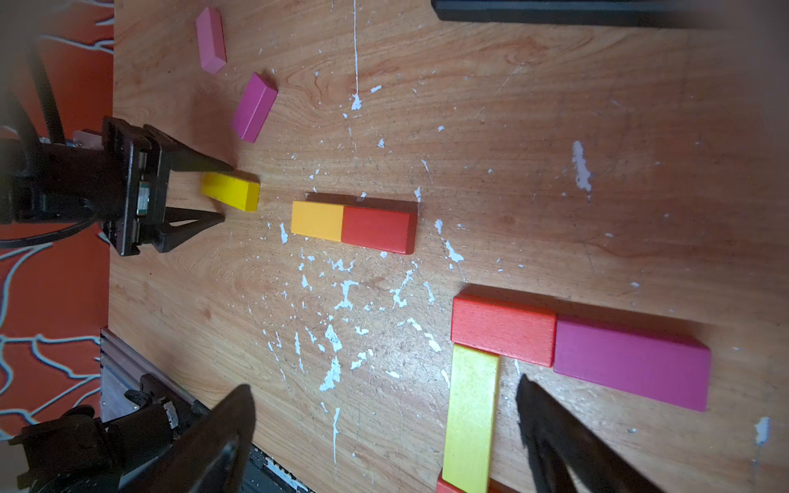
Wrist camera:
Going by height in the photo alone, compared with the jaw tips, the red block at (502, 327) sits higher.
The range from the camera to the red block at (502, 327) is 16.9 cm.
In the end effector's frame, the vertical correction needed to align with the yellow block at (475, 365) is 5.9 cm down.
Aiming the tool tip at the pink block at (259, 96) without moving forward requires 13.3 cm to the left and 8.5 cm up.
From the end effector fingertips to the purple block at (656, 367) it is 13.6 cm.
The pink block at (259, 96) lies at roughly 28.3 cm from the camera.
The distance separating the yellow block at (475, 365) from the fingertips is 10.3 cm.
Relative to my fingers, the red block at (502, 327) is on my right.
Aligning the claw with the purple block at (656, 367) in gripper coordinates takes 13.0 cm to the right and 2.3 cm down.
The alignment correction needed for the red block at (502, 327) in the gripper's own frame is 7.0 cm to the right and 3.2 cm down.
